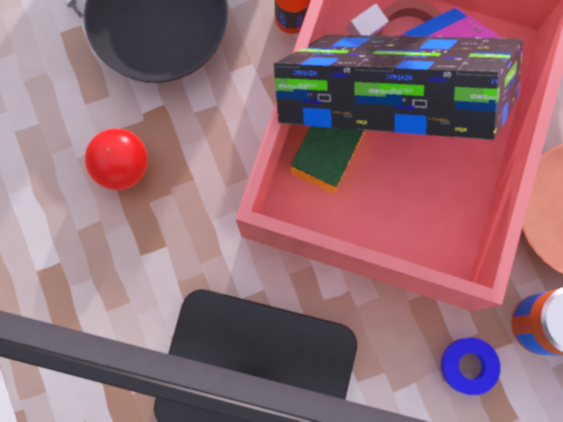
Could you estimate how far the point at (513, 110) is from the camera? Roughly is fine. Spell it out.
thirty-six inches
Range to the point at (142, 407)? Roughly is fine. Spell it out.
thirty-three inches
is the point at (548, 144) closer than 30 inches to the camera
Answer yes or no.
no
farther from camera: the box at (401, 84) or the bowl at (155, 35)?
the bowl
